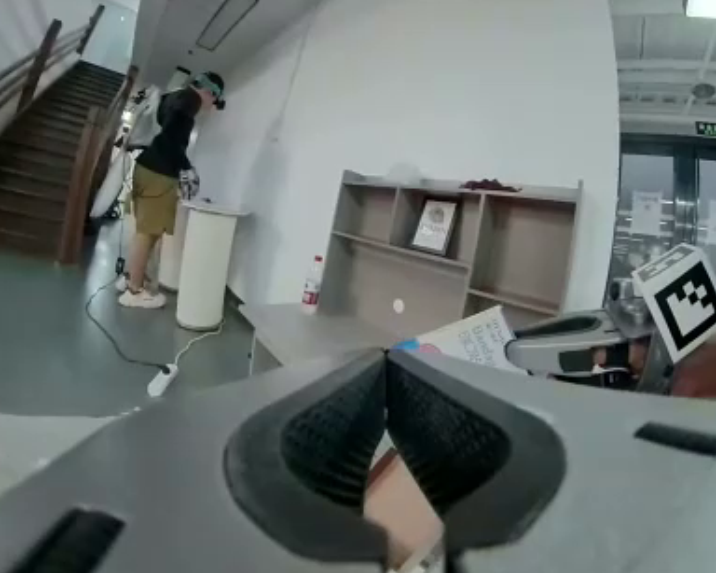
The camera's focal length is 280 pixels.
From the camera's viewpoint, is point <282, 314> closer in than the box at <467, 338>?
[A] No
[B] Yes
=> [A] No
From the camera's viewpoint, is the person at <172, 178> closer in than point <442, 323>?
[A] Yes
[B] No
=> [B] No
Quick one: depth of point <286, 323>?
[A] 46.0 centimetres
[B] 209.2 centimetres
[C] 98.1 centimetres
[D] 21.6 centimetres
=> [C] 98.1 centimetres
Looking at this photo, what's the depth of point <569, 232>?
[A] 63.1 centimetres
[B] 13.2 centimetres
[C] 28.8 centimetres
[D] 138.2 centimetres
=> [A] 63.1 centimetres
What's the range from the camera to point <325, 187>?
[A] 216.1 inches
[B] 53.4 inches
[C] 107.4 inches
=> [B] 53.4 inches
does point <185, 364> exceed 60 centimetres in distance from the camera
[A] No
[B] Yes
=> [B] Yes
